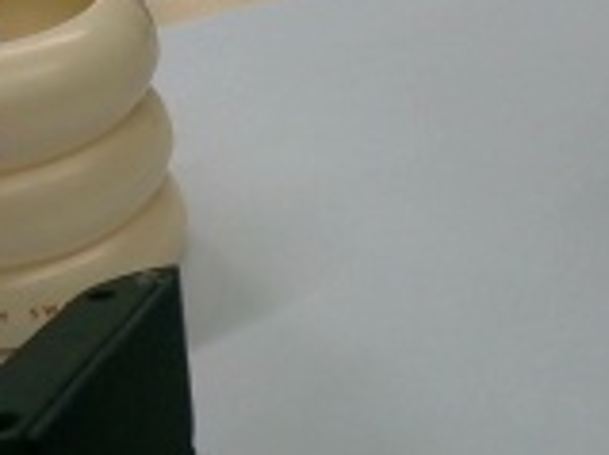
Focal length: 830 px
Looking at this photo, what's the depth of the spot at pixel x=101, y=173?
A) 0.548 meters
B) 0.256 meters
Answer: B) 0.256 meters
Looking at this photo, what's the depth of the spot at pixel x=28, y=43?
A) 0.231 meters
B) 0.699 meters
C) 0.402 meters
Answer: A) 0.231 meters
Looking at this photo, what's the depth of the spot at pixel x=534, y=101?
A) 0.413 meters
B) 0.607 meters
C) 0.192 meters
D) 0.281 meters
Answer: A) 0.413 meters
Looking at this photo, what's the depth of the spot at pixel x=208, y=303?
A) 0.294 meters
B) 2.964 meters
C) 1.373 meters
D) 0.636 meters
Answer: A) 0.294 meters
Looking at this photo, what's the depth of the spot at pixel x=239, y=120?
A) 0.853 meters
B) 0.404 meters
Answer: B) 0.404 meters
